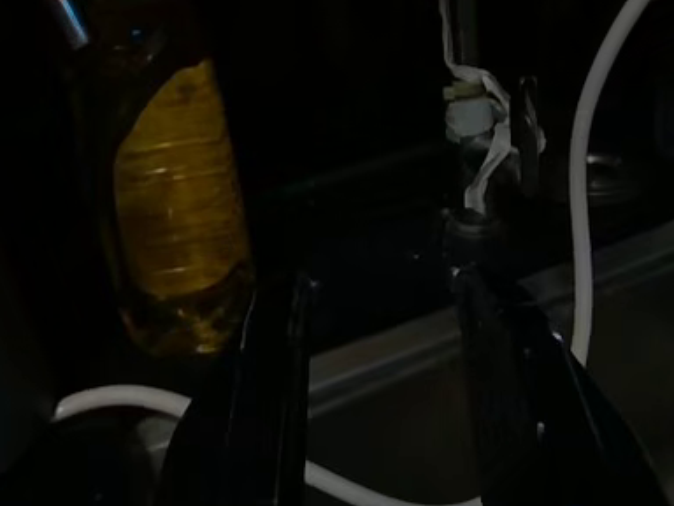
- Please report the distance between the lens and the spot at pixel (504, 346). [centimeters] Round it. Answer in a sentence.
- The camera is separated from the spot at pixel (504, 346) by 9 centimeters.
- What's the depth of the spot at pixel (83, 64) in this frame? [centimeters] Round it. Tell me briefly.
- The spot at pixel (83, 64) sits 33 centimeters from the camera.
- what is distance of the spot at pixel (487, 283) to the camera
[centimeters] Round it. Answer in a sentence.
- Measured from the camera, the spot at pixel (487, 283) is 11 centimeters away.
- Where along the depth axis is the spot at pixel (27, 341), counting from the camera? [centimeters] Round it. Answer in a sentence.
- The spot at pixel (27, 341) is at a depth of 35 centimeters.
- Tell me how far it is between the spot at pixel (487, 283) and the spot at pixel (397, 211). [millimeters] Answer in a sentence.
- Taking depth into account, the spot at pixel (487, 283) and the spot at pixel (397, 211) are 405 millimeters apart.
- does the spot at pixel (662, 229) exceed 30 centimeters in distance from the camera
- yes
